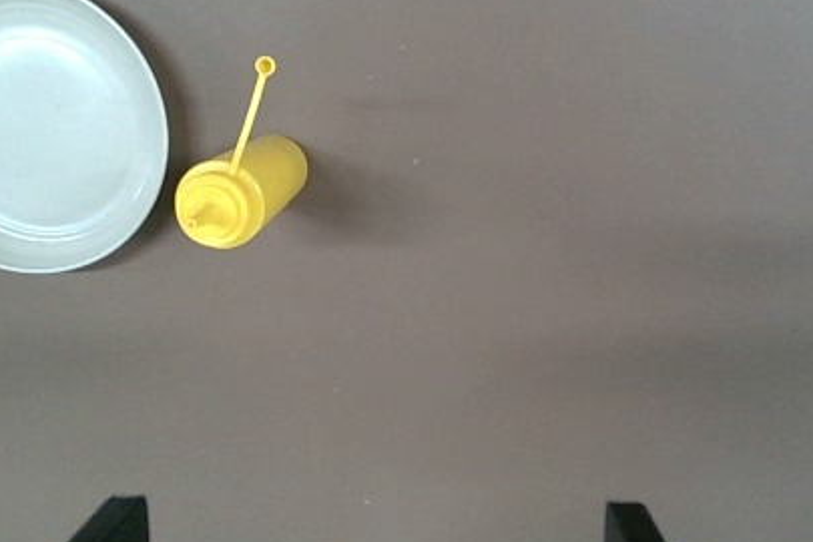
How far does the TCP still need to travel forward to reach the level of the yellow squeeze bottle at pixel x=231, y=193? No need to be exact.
24 centimeters
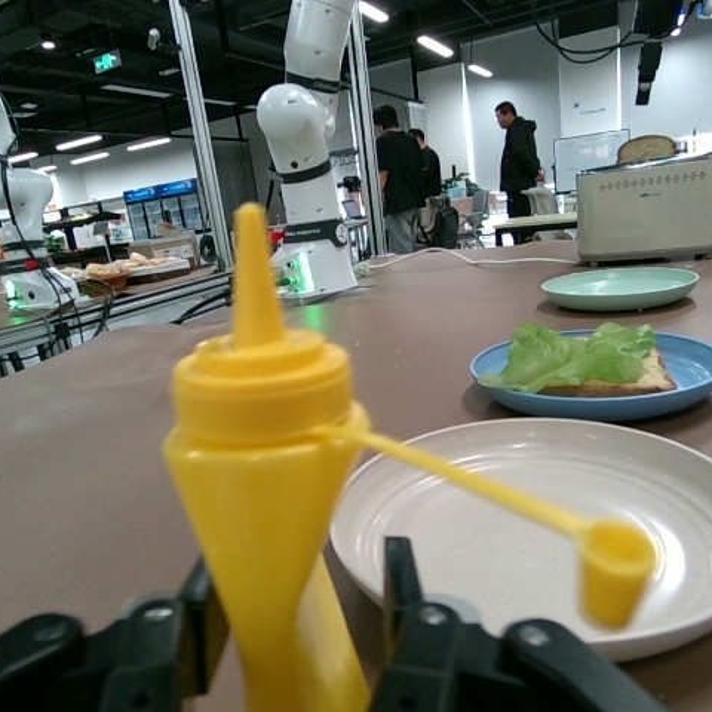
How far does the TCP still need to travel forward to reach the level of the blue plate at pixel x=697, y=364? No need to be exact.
31 centimeters
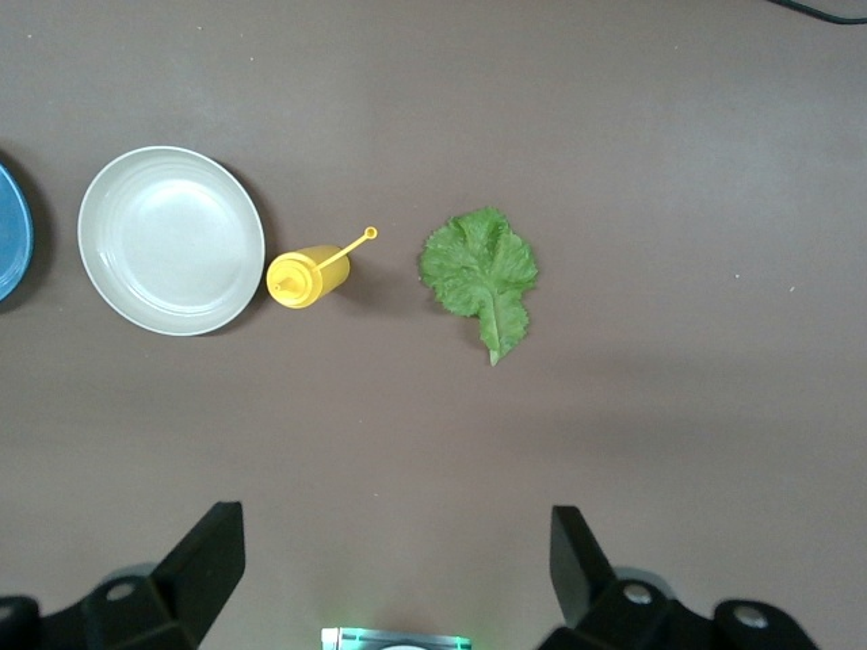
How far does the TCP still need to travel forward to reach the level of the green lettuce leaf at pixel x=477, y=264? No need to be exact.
41 centimeters
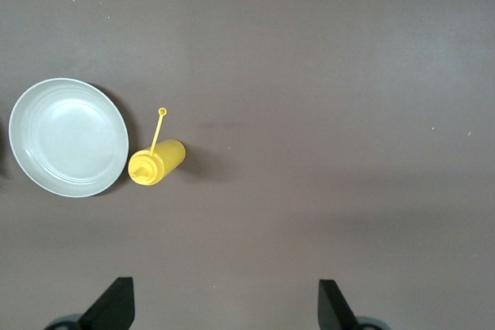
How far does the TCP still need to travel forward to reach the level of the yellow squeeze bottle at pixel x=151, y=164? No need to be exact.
24 centimeters
